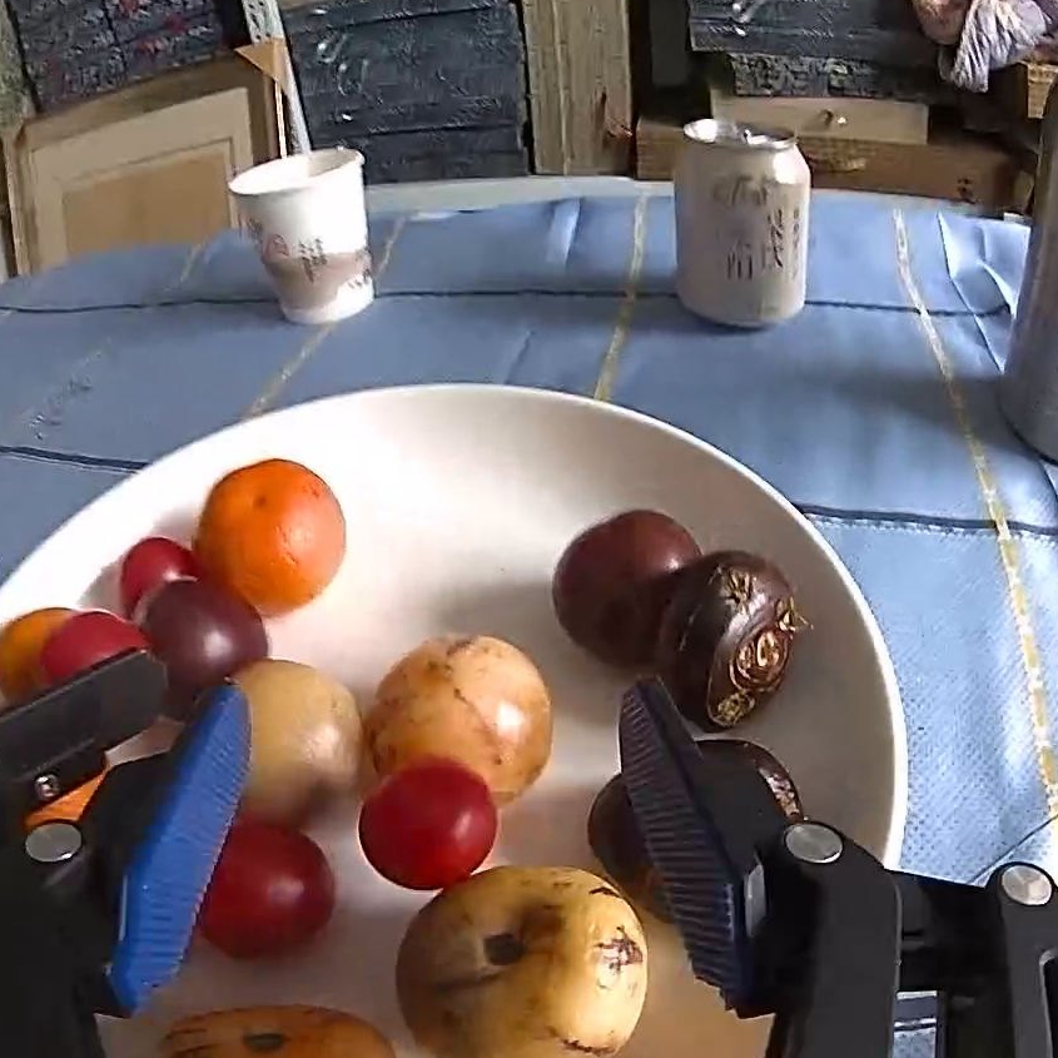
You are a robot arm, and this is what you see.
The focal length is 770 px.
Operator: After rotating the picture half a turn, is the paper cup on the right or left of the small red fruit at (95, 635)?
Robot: left
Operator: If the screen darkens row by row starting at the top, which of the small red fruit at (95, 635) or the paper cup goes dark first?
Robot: the paper cup
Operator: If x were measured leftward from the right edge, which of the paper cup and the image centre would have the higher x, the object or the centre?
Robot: the object
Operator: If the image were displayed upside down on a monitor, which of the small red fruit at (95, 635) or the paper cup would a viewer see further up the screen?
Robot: the small red fruit
